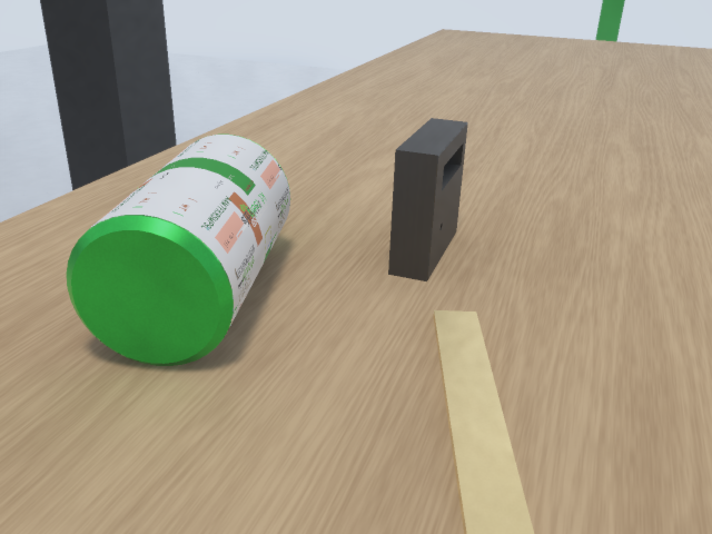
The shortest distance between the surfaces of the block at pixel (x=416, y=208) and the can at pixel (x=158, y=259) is 55 mm.
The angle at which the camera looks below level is 26°.
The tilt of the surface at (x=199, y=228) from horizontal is 36°.
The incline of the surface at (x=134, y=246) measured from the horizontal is 90°.
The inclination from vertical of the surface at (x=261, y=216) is 20°.
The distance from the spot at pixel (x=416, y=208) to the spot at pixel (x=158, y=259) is 136 mm.
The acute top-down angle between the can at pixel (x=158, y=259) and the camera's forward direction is 5°.
